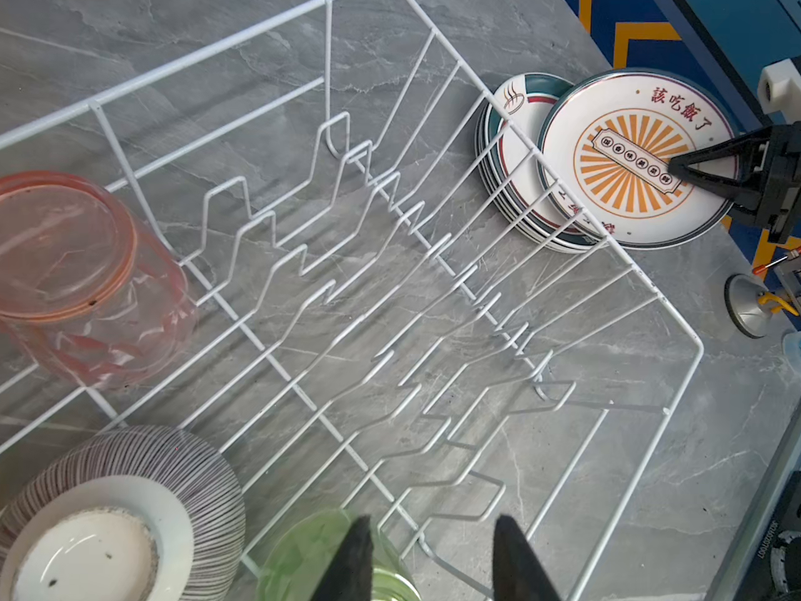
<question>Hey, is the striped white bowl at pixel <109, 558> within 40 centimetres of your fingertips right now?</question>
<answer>yes</answer>
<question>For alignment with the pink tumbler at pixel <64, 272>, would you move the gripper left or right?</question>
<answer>left</answer>
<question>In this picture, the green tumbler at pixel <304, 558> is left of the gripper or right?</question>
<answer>left</answer>
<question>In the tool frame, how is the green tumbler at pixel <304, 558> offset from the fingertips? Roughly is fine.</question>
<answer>6 centimetres to the left, 11 centimetres down and 7 centimetres forward</answer>
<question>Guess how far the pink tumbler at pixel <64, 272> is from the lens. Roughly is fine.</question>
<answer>17 centimetres</answer>
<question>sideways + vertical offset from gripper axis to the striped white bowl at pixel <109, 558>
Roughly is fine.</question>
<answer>14 centimetres to the left and 8 centimetres down</answer>
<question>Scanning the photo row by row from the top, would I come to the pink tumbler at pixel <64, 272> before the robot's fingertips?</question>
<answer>yes</answer>
